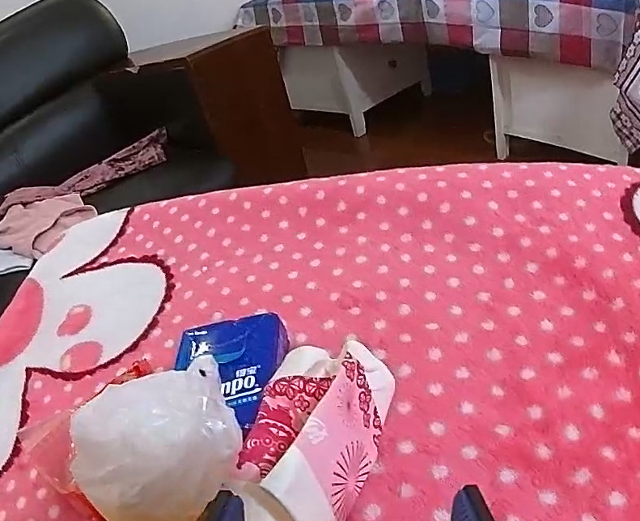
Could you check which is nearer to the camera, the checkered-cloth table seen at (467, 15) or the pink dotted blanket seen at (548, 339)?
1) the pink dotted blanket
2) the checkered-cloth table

1)

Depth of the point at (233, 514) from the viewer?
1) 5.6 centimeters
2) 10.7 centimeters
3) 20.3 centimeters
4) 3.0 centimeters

2)

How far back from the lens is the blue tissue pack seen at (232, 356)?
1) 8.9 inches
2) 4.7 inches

1)

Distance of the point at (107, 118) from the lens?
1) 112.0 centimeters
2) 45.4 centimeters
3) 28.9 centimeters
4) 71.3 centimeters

1)

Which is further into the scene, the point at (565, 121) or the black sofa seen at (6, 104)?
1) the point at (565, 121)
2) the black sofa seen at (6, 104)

1)

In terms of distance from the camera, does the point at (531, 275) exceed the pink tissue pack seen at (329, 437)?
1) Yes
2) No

1)

